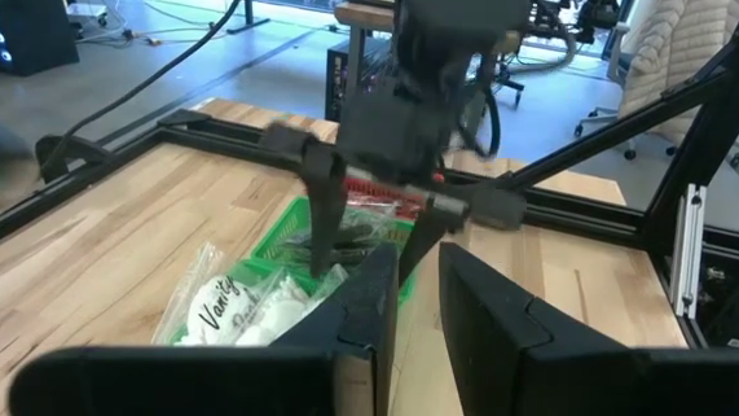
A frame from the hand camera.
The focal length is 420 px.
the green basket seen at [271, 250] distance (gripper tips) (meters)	0.327
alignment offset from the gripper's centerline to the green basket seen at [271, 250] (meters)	0.122 to the left / 0.142 down
